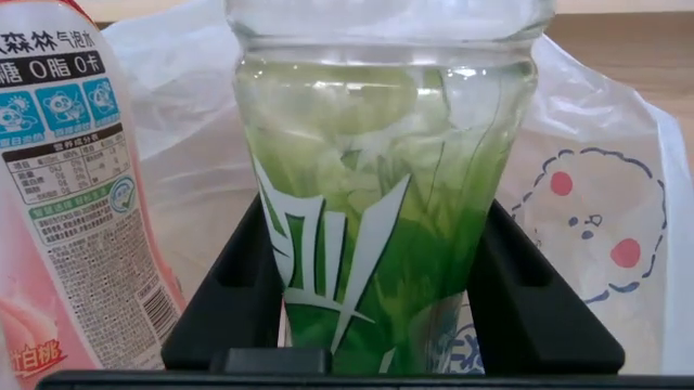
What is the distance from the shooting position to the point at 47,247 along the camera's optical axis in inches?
4.38

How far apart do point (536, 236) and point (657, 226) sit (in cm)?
5.9

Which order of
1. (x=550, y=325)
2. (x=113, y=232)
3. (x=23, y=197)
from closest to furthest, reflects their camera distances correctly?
(x=550, y=325)
(x=23, y=197)
(x=113, y=232)

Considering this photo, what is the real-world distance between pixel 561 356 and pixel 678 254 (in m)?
0.073

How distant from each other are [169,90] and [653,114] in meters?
0.231

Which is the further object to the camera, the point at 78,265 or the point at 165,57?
the point at 165,57

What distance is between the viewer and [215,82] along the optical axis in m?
0.203

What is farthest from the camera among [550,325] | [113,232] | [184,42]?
[184,42]

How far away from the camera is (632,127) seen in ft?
0.432

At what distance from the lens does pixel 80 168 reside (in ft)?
0.361

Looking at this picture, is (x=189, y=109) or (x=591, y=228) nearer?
(x=591, y=228)

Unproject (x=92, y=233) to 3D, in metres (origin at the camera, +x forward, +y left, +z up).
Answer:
(0.120, 0.085, -0.013)

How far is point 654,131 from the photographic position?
12.6 cm

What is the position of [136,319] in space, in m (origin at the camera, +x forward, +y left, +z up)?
(0.143, 0.084, -0.050)

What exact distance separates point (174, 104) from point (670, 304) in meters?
0.243

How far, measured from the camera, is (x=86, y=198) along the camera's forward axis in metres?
0.114

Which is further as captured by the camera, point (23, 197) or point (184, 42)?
point (184, 42)

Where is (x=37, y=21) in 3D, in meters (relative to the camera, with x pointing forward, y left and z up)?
(0.096, 0.083, 0.047)

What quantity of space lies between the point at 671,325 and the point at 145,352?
18.4 centimetres

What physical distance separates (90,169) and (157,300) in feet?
0.217

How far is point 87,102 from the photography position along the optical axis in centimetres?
10.8

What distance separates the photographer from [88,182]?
11.3 centimetres

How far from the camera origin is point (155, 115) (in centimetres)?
21.9
